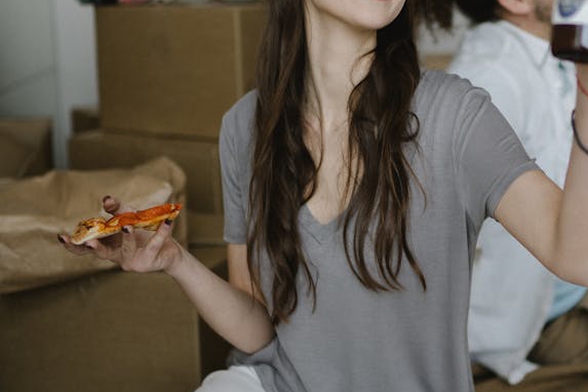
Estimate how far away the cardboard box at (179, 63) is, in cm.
200.2
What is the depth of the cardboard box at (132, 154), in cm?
204.3
